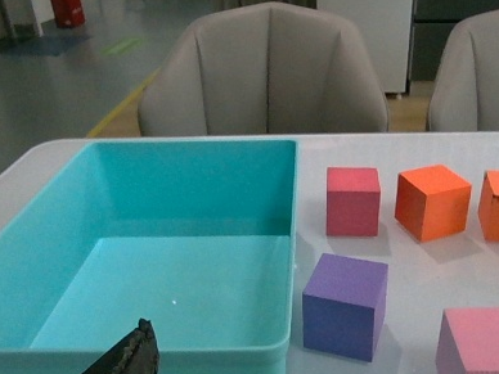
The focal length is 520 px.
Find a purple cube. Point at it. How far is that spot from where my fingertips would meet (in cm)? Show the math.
Where the fingertips would meet: at (351, 318), depth ≈ 10.2 cm
Purple cube: at (345, 293), depth ≈ 40.1 cm
Ahead = object depth - fingertip depth = 40.1 - 10.2 = 29.9 cm
Right of the fingertips ≈ 2.2 cm
Down from the fingertips ≈ 4.3 cm
Total distance = √(ahead² + right² + down²) = √(29.9² + 2.2² + 4.3²) = 30.3 cm
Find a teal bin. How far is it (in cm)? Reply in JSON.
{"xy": [170, 234], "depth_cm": 58.8}
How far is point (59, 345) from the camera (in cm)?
43.9
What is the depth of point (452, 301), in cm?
48.9
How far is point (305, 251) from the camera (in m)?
0.564
